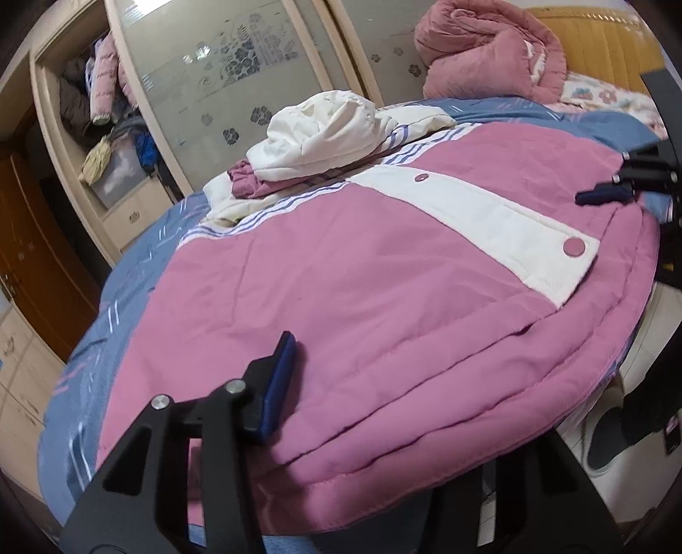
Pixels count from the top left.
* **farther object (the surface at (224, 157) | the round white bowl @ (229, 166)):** no round white bowl in this image
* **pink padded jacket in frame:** yes
